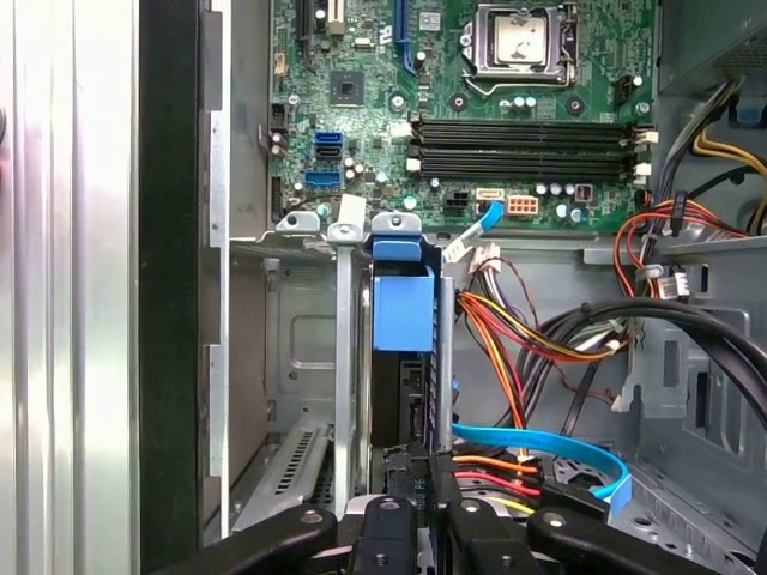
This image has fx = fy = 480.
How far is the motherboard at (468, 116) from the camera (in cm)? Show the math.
True span ≈ 24.6 cm
Endpoints: (271, 116), (651, 116)
Span in pixels = 651 - 271 = 380 px
Distance from the camera = focal length * true span / span in pixels = 480 * 24.6 / 380 = 31.1 cm
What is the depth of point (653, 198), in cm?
31.3
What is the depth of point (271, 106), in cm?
30.0
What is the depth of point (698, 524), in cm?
23.3
